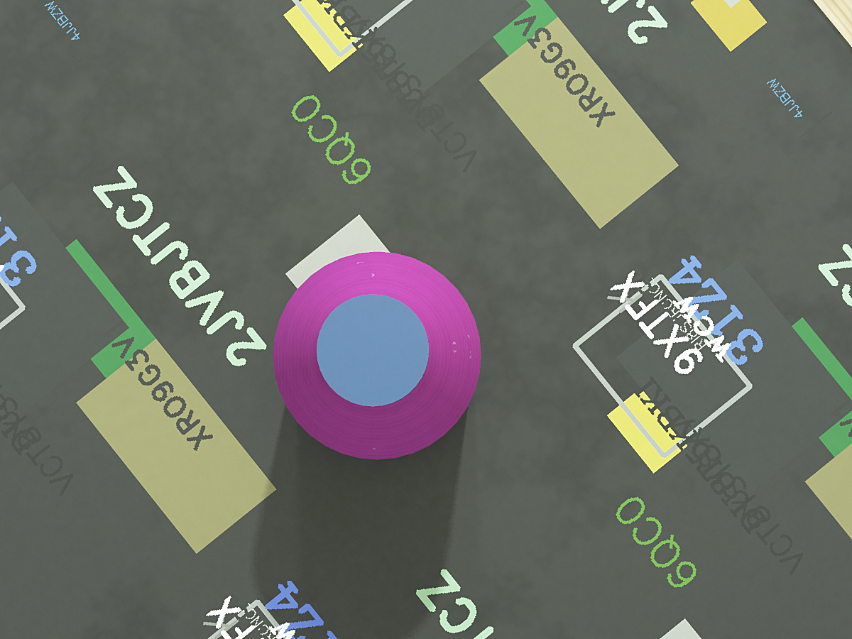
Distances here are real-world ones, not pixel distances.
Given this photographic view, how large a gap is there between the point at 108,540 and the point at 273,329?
0.091m

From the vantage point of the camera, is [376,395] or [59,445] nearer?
[376,395]

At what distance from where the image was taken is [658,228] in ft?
2.326

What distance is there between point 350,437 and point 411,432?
0.057ft

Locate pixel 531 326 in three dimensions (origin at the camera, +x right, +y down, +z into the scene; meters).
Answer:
(0.036, 0.002, 0.708)

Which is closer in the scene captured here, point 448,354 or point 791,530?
point 448,354

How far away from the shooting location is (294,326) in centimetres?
58.9

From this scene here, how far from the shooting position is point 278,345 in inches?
23.44

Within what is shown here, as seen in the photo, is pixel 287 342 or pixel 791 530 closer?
pixel 287 342

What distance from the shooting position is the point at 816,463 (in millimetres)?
705

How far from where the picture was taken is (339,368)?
1.806ft

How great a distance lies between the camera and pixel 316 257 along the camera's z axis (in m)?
0.709

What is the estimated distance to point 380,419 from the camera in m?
0.577

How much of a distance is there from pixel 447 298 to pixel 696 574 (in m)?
0.169

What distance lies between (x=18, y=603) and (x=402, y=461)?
14.0 centimetres

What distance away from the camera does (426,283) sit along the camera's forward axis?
0.589 metres

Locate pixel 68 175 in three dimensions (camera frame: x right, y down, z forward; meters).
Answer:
(-0.123, -0.049, 0.710)
